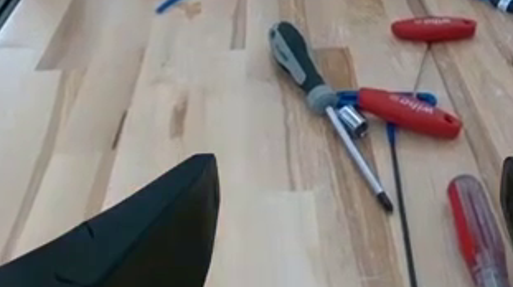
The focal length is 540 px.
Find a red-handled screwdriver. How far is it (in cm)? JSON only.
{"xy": [400, 109], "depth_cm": 39.0}
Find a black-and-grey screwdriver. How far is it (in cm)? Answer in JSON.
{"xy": [291, 48], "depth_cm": 43.2}
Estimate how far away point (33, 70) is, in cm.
44.5
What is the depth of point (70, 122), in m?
0.396
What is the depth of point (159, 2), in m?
0.531
